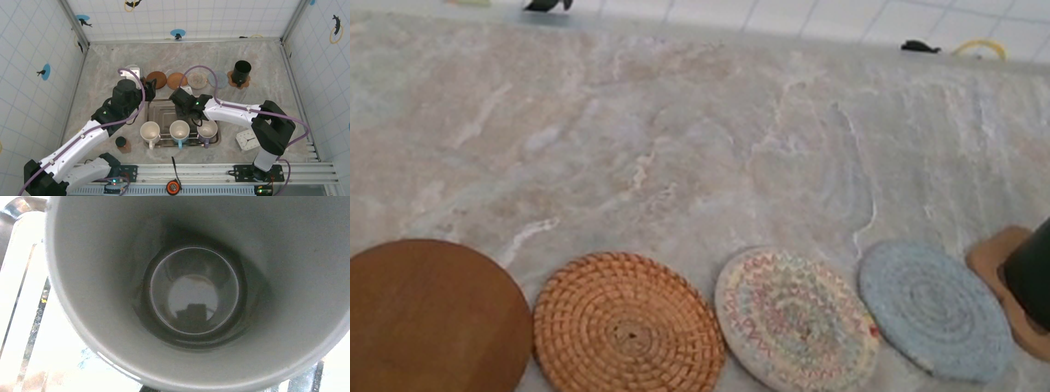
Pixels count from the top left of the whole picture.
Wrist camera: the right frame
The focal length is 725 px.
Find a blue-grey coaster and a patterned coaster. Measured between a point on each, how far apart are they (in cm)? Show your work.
Blue-grey coaster: at (936, 310), depth ~ 46.9 cm
Patterned coaster: at (794, 323), depth ~ 42.9 cm
Gap in the image plane ~ 10.2 cm
Depth gap = 46.9 - 42.9 = 4.0 cm
Straight-line distance = sqrt(gap in the image plane**2 + depth gap**2) = sqrt(10.2**2 + 4.0**2) = 11.0 cm
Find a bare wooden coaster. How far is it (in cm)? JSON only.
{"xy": [416, 333], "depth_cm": 35.3}
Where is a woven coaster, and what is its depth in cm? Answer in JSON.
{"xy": [628, 337], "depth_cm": 39.3}
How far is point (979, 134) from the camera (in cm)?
63.5
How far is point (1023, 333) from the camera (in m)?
0.478
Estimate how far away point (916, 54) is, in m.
0.704
